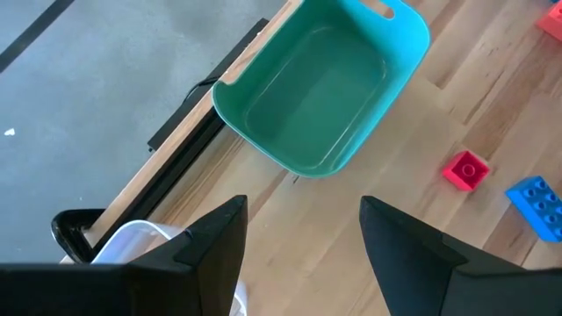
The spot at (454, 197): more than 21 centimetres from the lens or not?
yes

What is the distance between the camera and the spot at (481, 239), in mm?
312 millimetres

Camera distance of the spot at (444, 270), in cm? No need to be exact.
6 centimetres

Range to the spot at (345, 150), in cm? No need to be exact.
32 centimetres

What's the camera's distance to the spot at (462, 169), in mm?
306 millimetres

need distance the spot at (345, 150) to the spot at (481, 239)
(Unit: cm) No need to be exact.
18 centimetres

